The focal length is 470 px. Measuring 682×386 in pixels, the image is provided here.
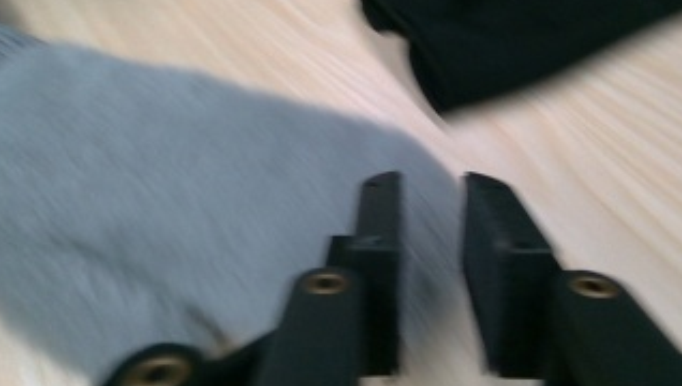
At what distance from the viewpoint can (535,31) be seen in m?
0.177

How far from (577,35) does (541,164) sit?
0.058 meters

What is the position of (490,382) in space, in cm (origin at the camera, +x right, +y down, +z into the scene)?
(4.4, 5.5, 13.4)

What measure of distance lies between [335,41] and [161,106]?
0.077 metres

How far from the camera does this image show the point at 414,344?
0.135m

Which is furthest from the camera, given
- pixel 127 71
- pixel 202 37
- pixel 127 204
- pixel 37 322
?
pixel 202 37

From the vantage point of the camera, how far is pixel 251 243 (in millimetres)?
155

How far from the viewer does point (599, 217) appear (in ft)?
0.502

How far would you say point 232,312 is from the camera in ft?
0.456

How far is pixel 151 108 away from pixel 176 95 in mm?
11

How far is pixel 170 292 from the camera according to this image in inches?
5.75

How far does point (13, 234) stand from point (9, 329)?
3.0 centimetres

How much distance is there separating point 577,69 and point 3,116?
0.225m

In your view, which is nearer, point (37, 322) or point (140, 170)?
point (37, 322)

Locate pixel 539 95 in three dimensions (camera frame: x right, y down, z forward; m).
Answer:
(0.080, -0.039, 0.180)

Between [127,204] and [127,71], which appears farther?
[127,71]

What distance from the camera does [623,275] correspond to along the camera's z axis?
0.143 meters

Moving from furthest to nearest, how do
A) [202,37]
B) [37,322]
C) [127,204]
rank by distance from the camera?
[202,37] → [127,204] → [37,322]

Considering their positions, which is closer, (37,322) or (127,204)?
(37,322)

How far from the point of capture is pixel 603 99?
17.5 centimetres

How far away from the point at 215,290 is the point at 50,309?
0.157 ft

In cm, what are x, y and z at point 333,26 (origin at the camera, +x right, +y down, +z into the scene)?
(-0.3, -7.6, 21.1)

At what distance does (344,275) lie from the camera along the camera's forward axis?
2.87 inches
